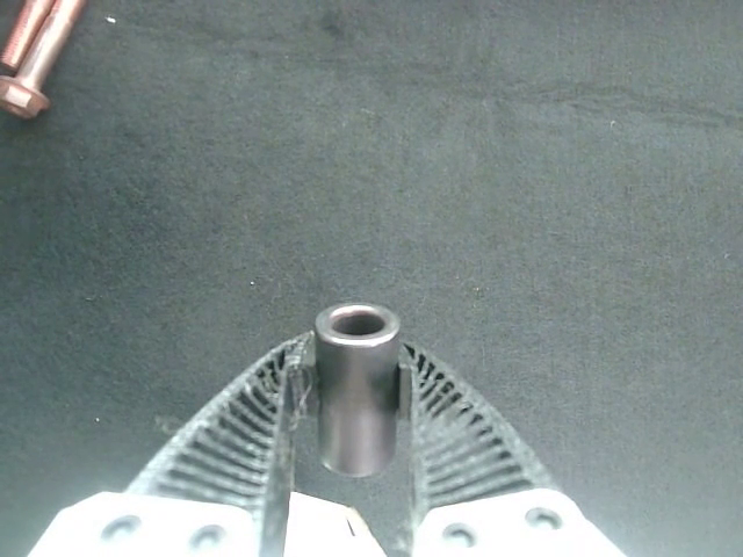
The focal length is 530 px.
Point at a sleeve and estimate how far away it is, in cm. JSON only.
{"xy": [356, 406], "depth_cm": 12.2}
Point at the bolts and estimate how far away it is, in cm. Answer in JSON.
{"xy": [26, 63], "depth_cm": 23.3}
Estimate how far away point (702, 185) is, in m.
0.28
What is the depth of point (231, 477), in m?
0.09
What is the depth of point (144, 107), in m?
0.25
